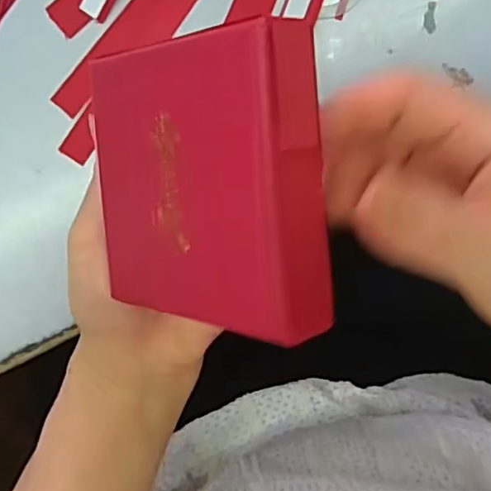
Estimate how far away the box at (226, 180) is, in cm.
19.1
